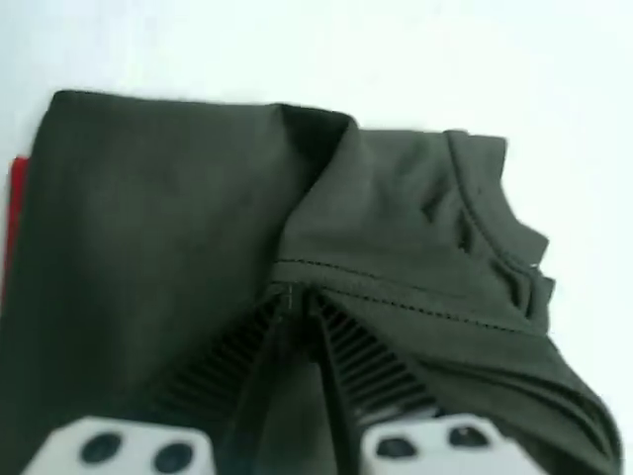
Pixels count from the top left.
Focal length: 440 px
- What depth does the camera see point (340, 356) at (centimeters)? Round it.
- The range from the camera to point (340, 356) is 10 centimeters.
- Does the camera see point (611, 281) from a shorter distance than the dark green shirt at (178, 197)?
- No.
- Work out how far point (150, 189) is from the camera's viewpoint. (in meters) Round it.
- Point (150, 189) sits 0.15 meters from the camera.
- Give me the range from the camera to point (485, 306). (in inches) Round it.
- Seen from the camera, point (485, 306) lies at a depth of 6 inches.
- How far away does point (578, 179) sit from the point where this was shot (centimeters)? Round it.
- The depth of point (578, 179) is 20 centimeters.
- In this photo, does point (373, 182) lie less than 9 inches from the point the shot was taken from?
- Yes.
